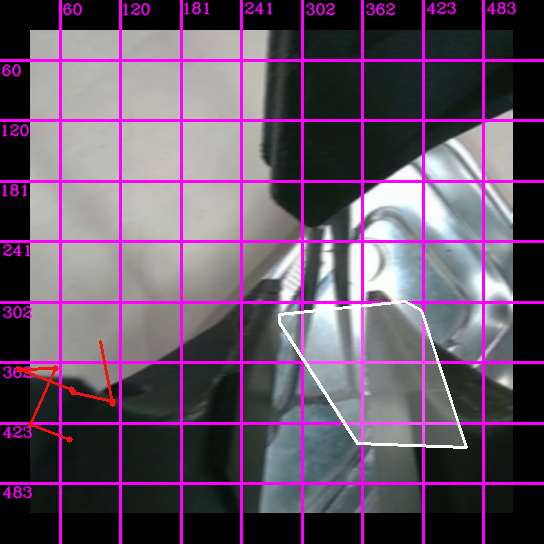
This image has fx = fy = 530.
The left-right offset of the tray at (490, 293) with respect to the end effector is 101mm right.
